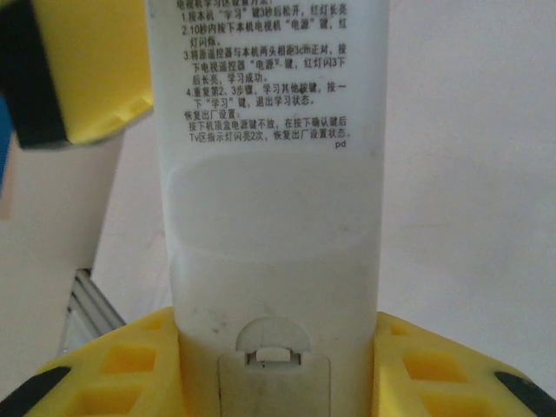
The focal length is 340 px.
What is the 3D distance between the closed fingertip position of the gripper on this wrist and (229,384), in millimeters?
24

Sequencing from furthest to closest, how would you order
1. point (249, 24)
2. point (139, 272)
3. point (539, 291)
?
point (139, 272), point (539, 291), point (249, 24)

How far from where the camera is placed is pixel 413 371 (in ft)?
0.217

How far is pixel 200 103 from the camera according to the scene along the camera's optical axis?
0.066 m

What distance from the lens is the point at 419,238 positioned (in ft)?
0.714

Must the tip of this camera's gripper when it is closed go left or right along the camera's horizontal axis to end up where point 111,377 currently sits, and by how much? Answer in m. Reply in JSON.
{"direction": "left", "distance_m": 0.030}

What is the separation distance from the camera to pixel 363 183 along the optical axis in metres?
0.068

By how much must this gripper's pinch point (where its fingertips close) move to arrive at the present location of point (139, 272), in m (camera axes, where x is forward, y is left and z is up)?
(0.359, 0.184, -0.051)

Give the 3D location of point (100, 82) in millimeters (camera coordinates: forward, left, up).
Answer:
(106, 55, 39)

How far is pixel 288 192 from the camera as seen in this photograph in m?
0.067

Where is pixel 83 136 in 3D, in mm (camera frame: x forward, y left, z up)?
(111, 63, 23)

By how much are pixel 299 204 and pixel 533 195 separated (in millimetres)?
175

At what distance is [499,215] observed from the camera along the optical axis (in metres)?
0.190

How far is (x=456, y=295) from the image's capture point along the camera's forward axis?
7.87 inches

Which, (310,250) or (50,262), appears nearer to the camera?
(310,250)

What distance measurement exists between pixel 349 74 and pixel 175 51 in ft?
0.110

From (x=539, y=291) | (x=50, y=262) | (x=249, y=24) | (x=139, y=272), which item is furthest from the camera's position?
(x=50, y=262)

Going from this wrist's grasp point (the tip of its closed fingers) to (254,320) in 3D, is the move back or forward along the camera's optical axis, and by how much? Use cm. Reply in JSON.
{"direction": "back", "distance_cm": 2.3}

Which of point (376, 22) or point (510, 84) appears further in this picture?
point (510, 84)

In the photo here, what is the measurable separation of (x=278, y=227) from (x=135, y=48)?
3.10 inches

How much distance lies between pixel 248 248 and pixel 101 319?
0.537 metres

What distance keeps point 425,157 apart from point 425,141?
0.036ft

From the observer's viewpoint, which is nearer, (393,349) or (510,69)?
(393,349)

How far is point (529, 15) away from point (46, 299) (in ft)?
2.328

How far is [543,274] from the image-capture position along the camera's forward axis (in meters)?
0.175

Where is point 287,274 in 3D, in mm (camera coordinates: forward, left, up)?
(69, -2, -13)

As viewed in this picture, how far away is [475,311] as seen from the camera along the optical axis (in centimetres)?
19.3
